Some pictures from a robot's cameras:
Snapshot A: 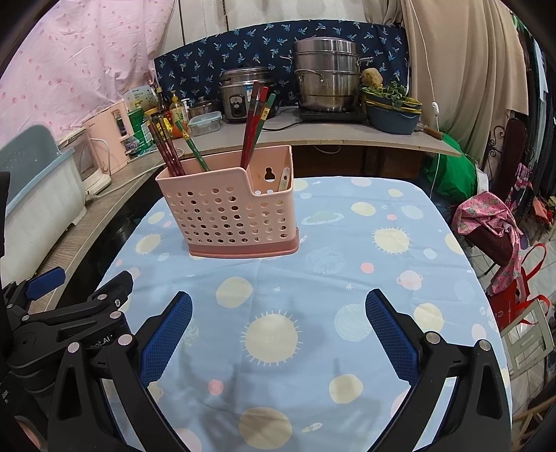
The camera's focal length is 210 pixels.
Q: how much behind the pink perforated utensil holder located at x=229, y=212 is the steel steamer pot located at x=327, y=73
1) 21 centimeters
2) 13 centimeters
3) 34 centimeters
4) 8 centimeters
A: 3) 34 centimeters
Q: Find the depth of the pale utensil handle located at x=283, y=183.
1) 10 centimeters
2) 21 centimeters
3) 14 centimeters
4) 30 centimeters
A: 4) 30 centimeters
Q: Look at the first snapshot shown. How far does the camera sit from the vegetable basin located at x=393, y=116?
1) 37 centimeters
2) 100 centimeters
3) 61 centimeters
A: 3) 61 centimeters
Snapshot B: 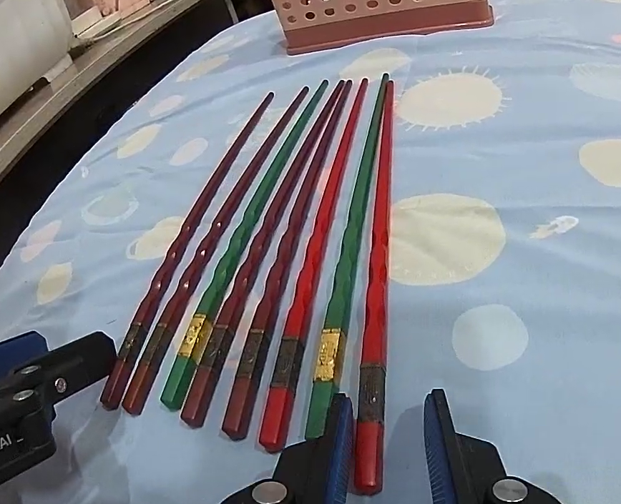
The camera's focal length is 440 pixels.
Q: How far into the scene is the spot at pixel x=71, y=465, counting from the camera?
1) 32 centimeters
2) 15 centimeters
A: 2) 15 centimeters
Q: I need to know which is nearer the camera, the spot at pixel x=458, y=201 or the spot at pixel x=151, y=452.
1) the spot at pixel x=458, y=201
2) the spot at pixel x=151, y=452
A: 2) the spot at pixel x=151, y=452
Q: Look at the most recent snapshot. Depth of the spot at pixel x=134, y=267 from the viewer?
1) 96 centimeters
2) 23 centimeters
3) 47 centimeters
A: 2) 23 centimeters
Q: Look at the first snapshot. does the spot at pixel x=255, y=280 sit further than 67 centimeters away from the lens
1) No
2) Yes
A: 1) No
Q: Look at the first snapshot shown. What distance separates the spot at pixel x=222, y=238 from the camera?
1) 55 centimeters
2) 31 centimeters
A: 2) 31 centimeters
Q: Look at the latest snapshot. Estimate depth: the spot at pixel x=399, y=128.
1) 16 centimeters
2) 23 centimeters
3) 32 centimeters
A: 2) 23 centimeters
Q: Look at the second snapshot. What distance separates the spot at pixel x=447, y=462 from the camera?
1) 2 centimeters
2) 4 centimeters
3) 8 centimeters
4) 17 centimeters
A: 3) 8 centimeters
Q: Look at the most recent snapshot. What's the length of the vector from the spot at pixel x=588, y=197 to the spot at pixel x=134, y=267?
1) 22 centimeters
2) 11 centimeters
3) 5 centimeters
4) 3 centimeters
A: 1) 22 centimeters
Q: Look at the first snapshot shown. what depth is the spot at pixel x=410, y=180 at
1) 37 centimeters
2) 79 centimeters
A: 2) 79 centimeters
